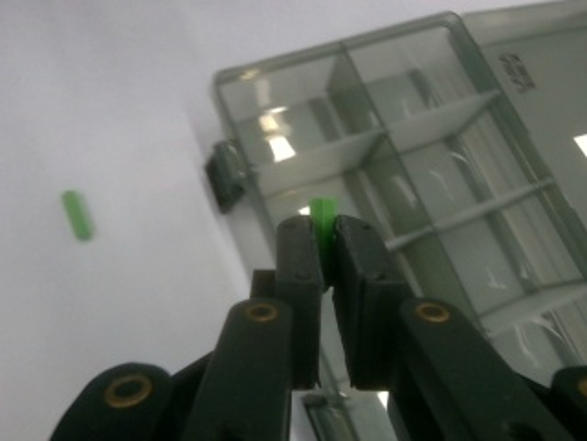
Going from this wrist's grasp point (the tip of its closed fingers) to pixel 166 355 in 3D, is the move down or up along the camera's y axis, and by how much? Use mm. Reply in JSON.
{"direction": "down", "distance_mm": 55}

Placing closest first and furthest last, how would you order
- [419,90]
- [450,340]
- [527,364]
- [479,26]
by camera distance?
1. [450,340]
2. [527,364]
3. [419,90]
4. [479,26]

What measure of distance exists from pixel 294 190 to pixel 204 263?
5.8cm

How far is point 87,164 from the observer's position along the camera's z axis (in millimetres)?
199

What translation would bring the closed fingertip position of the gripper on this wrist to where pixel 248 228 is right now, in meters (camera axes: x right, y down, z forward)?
(-0.029, -0.002, 0.086)

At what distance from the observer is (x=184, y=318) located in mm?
184

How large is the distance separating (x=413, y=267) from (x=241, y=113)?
4.74 inches

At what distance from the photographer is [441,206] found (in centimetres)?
21.4

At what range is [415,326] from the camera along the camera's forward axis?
65 mm

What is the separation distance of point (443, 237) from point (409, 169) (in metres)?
0.040

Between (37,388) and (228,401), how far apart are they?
0.166 metres

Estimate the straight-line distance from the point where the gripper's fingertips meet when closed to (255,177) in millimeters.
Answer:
62

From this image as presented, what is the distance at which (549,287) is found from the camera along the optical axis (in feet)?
0.654

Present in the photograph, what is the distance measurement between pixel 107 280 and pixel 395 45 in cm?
18.3

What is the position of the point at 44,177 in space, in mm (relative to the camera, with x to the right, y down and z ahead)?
(-123, -21, 194)

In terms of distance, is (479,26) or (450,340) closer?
(450,340)

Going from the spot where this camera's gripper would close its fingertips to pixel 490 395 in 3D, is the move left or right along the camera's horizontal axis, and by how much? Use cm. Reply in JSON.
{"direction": "right", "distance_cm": 1.8}

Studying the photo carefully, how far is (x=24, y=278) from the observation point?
0.593 feet

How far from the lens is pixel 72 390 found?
17.1 cm

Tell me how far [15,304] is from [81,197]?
5.6 cm

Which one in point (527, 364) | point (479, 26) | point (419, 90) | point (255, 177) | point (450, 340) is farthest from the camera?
point (479, 26)

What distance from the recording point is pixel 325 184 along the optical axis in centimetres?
21.0

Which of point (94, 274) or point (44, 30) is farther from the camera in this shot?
point (44, 30)

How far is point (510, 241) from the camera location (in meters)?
0.213

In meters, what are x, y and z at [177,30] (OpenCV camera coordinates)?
(-0.067, -0.109, 0.226)

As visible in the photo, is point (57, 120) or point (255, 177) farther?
point (57, 120)

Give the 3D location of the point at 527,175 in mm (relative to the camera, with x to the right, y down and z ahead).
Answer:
(113, -22, 193)
